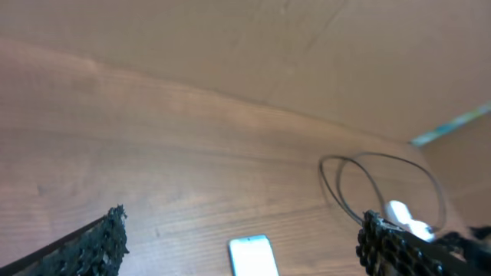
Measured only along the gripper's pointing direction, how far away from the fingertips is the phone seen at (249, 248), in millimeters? 209 mm in the pointing direction.
